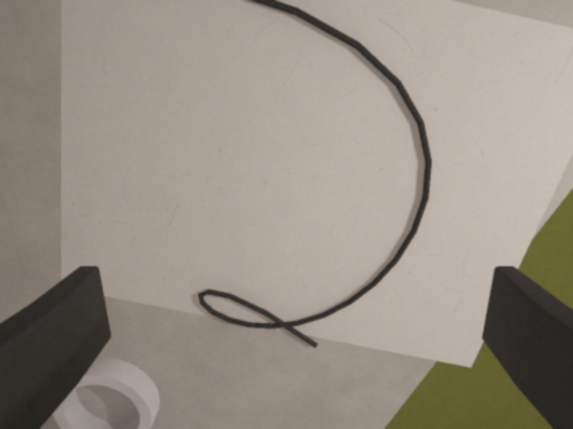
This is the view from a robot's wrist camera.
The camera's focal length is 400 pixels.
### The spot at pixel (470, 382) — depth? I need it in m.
The spot at pixel (470, 382) sits about 1.256 meters away.

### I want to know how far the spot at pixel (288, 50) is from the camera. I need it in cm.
It's 29.2 centimeters away.

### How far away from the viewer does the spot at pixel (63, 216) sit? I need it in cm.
34.6 centimeters from the camera.

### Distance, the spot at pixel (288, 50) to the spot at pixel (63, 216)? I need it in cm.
I get 23.4 centimeters.

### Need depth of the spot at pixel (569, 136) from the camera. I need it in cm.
Depth: 30.6 centimeters.

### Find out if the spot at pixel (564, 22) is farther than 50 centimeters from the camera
no

